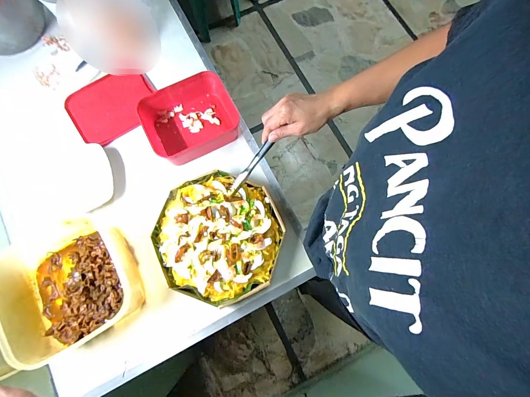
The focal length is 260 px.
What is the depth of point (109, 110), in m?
0.621
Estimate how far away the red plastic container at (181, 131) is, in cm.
59.6
